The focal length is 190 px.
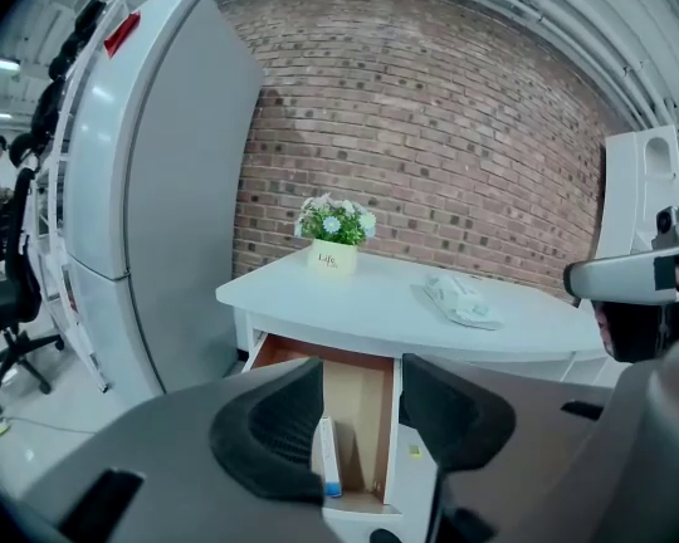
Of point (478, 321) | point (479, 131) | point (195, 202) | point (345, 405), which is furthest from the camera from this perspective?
point (479, 131)

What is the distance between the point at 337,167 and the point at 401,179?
27.7cm

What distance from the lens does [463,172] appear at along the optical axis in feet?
2.241

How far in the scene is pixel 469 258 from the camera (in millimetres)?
781

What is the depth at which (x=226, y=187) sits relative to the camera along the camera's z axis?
674 millimetres

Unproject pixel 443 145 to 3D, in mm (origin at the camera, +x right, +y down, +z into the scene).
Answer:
(442, -557, 663)

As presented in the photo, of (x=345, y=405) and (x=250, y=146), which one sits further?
(x=250, y=146)

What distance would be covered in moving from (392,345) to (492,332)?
7.12 inches

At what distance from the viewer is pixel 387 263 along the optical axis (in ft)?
2.312

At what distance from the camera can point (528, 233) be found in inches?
27.74

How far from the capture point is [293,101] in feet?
2.215

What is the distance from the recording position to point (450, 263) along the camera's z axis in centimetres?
79.8

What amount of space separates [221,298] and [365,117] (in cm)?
85.3

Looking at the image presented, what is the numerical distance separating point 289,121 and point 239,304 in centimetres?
83.8

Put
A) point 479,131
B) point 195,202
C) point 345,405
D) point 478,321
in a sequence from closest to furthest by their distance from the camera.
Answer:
point 478,321, point 345,405, point 195,202, point 479,131

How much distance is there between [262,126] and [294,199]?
389 mm

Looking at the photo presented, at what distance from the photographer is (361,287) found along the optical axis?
403 mm

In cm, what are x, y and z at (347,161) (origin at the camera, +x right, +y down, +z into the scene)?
(2.8, -46.5, 73.4)

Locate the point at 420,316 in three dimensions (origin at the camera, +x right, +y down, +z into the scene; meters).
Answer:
(0.139, 0.078, 0.305)

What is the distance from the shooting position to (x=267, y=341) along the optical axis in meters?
0.395

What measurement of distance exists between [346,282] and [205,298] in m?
0.624

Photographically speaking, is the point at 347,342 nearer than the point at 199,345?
Yes

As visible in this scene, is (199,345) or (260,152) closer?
(199,345)
